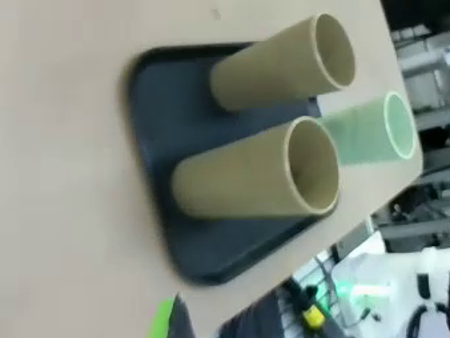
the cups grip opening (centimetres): 7.5
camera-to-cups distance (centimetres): 50.8
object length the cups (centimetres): 17.1
